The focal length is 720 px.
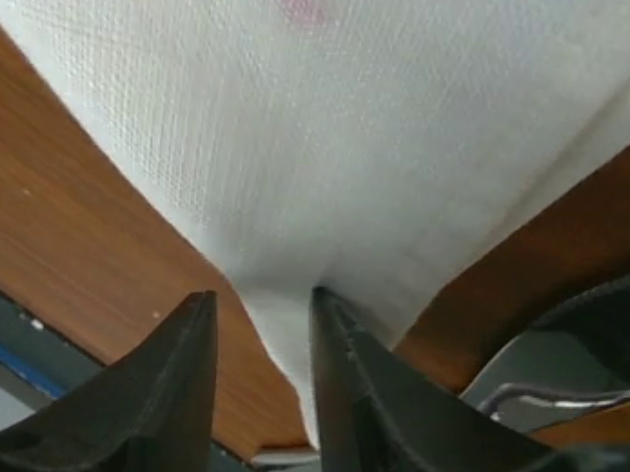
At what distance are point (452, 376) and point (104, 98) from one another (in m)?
0.089

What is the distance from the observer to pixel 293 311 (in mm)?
152

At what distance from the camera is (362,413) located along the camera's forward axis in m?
0.085

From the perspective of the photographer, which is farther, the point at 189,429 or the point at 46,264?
the point at 46,264

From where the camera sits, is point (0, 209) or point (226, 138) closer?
point (226, 138)

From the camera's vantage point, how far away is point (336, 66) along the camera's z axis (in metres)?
0.100

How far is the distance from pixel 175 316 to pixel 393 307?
4.0 cm

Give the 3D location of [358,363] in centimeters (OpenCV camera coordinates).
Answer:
(0.6, 1.8, 10.2)

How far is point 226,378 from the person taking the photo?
21.2cm

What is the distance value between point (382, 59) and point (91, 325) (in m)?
0.171

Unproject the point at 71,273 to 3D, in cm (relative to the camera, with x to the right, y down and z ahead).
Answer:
(-7.2, 1.1, 20.7)

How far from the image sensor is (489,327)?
5.18 inches

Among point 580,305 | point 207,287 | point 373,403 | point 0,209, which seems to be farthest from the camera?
point 0,209

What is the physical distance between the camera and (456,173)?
10.4 cm

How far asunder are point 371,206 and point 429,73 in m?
0.029

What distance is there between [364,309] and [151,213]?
54 millimetres

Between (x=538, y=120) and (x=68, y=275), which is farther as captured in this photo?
(x=68, y=275)

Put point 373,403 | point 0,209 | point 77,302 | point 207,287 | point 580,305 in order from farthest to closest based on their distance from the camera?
point 77,302, point 0,209, point 207,287, point 580,305, point 373,403

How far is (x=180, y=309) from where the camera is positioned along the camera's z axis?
130mm

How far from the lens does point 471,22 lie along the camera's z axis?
0.085 meters

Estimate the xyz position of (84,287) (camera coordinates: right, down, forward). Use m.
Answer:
(-0.070, 0.016, 0.212)

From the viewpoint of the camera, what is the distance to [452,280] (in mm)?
124

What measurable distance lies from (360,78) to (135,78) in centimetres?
4.5
